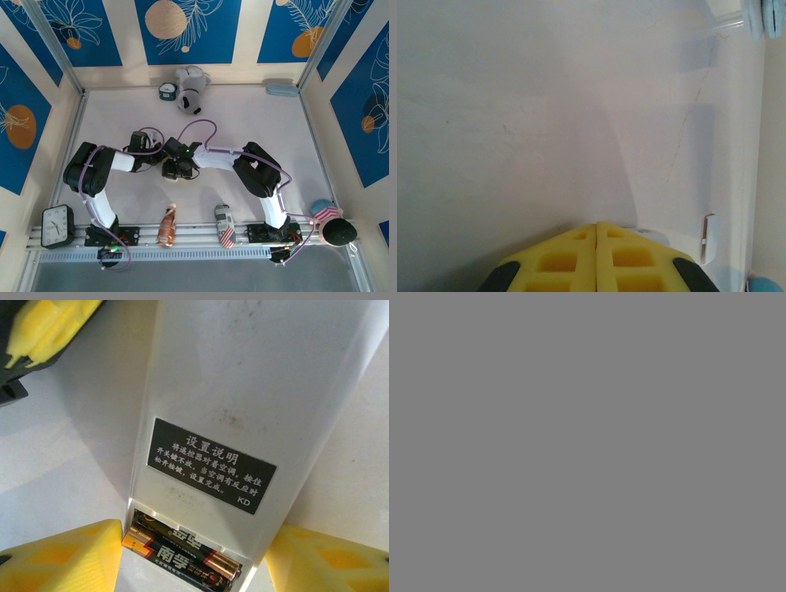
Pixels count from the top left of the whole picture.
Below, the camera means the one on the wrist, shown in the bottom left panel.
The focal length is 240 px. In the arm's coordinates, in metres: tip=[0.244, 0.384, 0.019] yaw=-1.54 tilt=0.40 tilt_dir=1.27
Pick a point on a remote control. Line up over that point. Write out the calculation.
Remote control: pixel (243, 391)
Going straight down, the gripper lands at: (196, 531)
Gap right in the image ≈ 0.017 m
Gap up in the image ≈ 0.057 m
Image right, in the arm's axes = (cos(yaw), sin(yaw)) = (cos(-1.54), sin(-1.54)) = (0.031, -1.000)
Image up, in the arm's axes = (-sin(yaw), cos(yaw)) = (1.000, 0.031)
Move = gap right × image right + gap up × image up = 0.017 × (0.031, -1.000) + 0.057 × (1.000, 0.031) = (0.058, -0.015) m
New position = tip + move = (0.244, 0.384) + (0.058, -0.015) = (0.302, 0.369) m
Distance to move = √(0.058² + (-0.015)²) = 0.060 m
Already lined up (within 0.02 m)? 0.060 ≥ 0.02, so no
